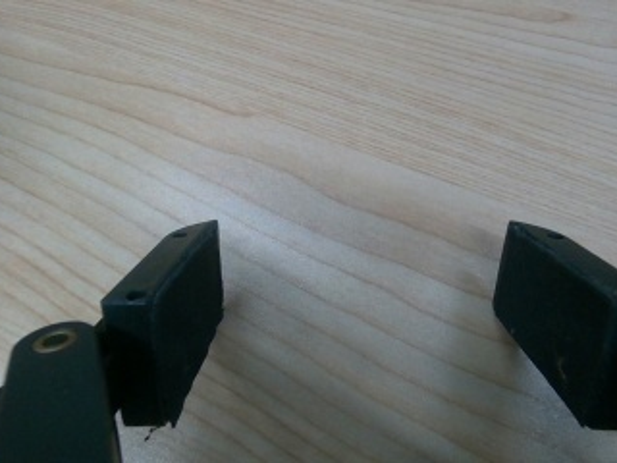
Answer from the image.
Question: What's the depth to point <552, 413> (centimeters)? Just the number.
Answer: 9.3

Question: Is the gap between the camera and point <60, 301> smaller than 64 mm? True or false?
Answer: False.

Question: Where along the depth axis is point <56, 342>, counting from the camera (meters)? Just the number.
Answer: 0.065

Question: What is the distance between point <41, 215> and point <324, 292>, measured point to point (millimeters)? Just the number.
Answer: 88

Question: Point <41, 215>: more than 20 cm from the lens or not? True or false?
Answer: False.

